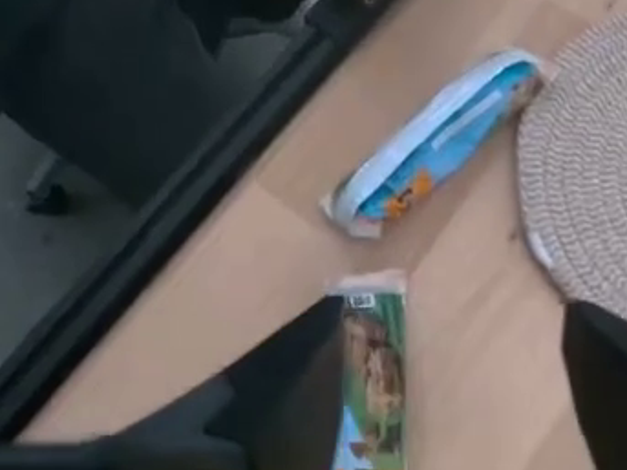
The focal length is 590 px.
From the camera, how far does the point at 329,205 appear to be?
0.943 ft

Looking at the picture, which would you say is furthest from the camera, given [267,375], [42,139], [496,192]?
[42,139]

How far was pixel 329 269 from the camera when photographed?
289 mm

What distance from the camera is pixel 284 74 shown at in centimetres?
31.5

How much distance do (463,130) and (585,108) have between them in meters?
0.067

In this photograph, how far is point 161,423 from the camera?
6.6cm

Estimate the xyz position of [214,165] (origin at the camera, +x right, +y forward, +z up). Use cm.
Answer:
(-4.7, 30.6, 3.5)

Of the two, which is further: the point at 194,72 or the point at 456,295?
the point at 194,72

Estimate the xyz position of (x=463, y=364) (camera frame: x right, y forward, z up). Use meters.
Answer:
(0.070, 0.269, -0.060)

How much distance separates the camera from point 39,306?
1.089m

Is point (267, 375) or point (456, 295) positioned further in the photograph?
point (456, 295)

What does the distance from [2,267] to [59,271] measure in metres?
0.099

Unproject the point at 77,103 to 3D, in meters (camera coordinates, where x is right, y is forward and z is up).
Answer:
(-0.175, 0.478, 0.099)

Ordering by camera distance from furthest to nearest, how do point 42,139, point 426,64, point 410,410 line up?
point 42,139 → point 426,64 → point 410,410

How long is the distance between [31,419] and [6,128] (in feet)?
3.357

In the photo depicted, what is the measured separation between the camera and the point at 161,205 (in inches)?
11.87

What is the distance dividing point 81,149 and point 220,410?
0.469 metres

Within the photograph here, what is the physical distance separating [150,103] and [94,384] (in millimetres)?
249

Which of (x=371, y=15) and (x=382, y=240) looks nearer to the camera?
(x=382, y=240)

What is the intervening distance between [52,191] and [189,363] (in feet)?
2.966

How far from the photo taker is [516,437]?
0.257 meters

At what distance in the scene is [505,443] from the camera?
25.7cm

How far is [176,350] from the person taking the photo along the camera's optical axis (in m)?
0.288
